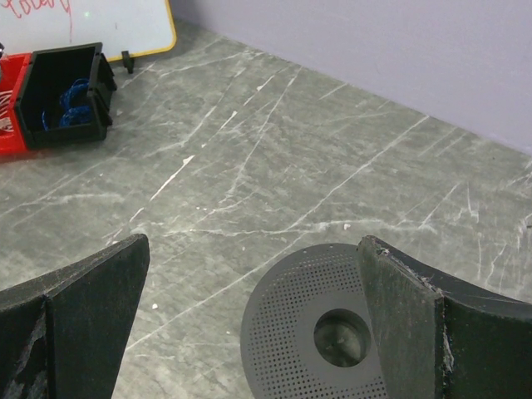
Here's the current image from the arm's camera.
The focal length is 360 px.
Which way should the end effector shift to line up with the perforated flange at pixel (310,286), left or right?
Should be right.
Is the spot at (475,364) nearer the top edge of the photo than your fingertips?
No.
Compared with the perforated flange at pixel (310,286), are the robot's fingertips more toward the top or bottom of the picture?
The robot's fingertips are closer to the top edge than the perforated flange at pixel (310,286).
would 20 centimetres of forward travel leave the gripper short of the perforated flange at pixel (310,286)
no
